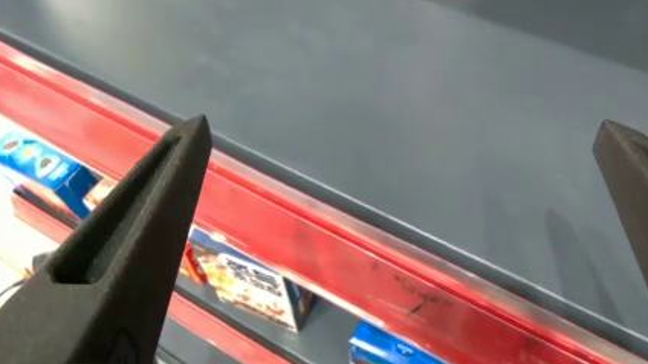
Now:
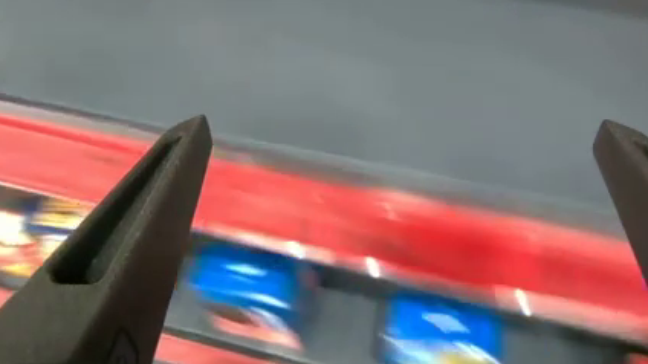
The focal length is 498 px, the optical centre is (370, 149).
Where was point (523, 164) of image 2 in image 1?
out of view
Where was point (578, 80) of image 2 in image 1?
out of view
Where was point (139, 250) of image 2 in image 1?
on the gripper
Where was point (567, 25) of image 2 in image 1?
out of view
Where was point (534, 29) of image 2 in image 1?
out of view
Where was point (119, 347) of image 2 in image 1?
on the gripper
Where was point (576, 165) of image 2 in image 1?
out of view
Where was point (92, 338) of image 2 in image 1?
on the gripper
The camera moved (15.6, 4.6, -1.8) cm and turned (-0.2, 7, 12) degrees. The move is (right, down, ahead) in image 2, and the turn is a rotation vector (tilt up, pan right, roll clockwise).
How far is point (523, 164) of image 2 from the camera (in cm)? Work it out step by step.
Match in image 1: out of view, so can't triangulate
Estimated depth ≈ 23.5 cm
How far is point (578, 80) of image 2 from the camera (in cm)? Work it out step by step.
Match in image 1: out of view, so can't triangulate
Estimated depth ≈ 26.8 cm
